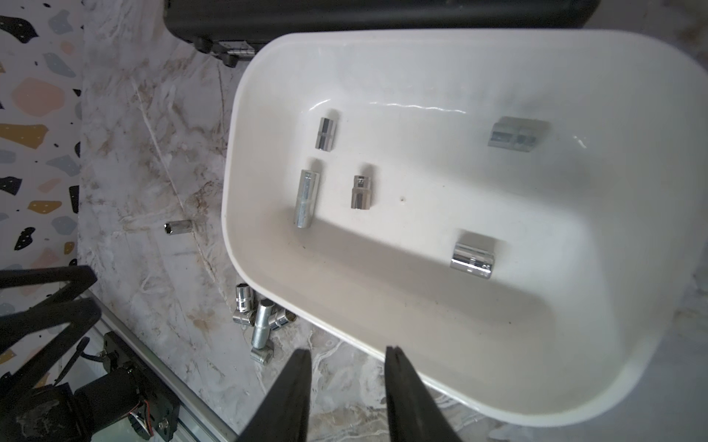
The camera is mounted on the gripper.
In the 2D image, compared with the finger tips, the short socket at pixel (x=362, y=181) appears higher.
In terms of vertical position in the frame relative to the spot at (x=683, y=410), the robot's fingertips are further up.
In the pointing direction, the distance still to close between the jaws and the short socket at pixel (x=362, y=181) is 13 centimeters.
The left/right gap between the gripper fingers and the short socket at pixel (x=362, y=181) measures 1 centimeter right.
